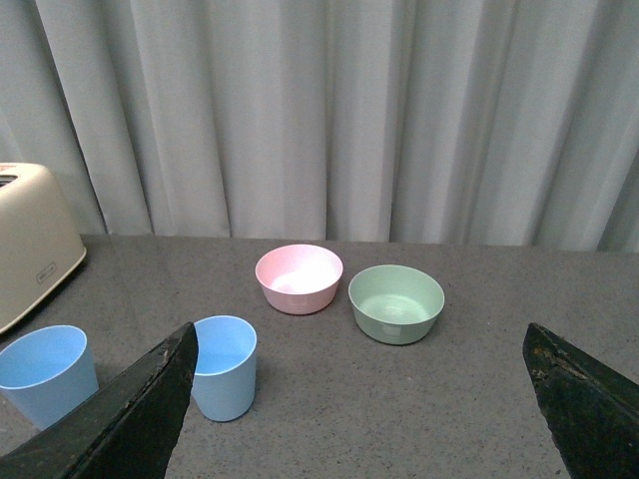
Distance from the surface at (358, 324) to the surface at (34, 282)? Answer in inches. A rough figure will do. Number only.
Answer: 17
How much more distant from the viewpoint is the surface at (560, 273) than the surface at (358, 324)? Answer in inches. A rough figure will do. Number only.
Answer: 5
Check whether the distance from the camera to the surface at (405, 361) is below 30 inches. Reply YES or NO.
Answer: YES
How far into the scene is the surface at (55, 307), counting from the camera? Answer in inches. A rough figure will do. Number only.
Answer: 22
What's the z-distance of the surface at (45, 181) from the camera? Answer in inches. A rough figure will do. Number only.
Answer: 22
